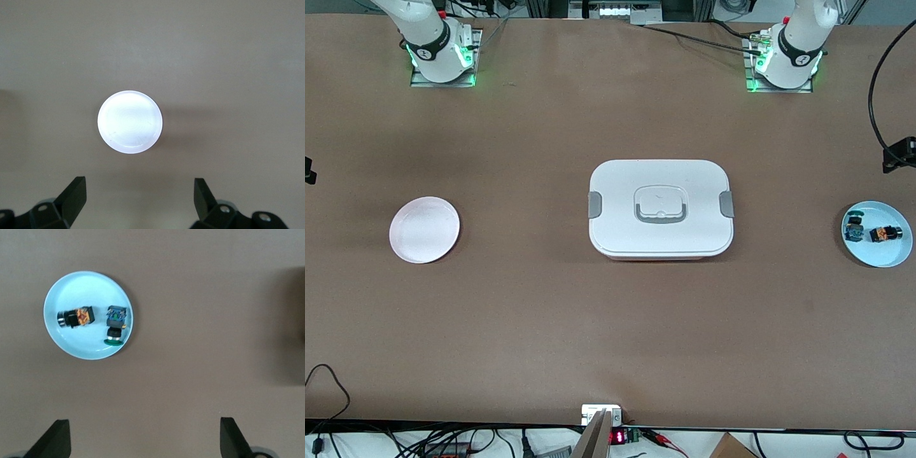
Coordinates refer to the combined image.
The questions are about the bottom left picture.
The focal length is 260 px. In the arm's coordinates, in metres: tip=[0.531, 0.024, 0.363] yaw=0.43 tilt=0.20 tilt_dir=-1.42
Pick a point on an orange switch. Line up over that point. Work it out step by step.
Orange switch: at (77, 317)
Going straight down, the gripper lands at: (167, 307)
Error right in the picture: about -0.180 m
Error up in the picture: about -0.014 m
Picture right, in the arm's axes = (cos(yaw), sin(yaw)) = (cos(0.43), sin(0.43)) = (0.909, 0.417)
Picture up, in the arm's axes = (-sin(yaw), cos(yaw)) = (-0.417, 0.909)
Move = error right * picture right + error up * picture up = -0.180 * (0.909, 0.417) + (-0.014) * (-0.417, 0.909) = (-0.158, -0.088) m
Target = tip + move = (0.531, 0.024) + (-0.158, -0.088) = (0.373, -0.064) m
Length of the move = sqrt((-0.158)^2 + (-0.088)^2) = 0.181 m
Lined up before the move (within 0.02 m)? 0.181 >= 0.02, so no
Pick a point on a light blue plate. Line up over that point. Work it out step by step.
Light blue plate: at (82, 287)
Going straight down, the gripper lands at: (167, 307)
Error right in the picture: about -0.172 m
Error up in the picture: about 0.043 m
Picture right, in the arm's axes = (cos(yaw), sin(yaw)) = (cos(0.43), sin(0.43)) = (0.909, 0.417)
Picture up, in the arm's axes = (-sin(yaw), cos(yaw)) = (-0.417, 0.909)
Move = error right * picture right + error up * picture up = -0.172 * (0.909, 0.417) + 0.043 * (-0.417, 0.909) = (-0.174, -0.033) m
Target = tip + move = (0.531, 0.024) + (-0.174, -0.033) = (0.357, -0.009) m
Length of the move = sqrt((-0.174)^2 + (-0.033)^2) = 0.177 m
Lined up before the move (within 0.02 m)? 0.177 >= 0.02, so no
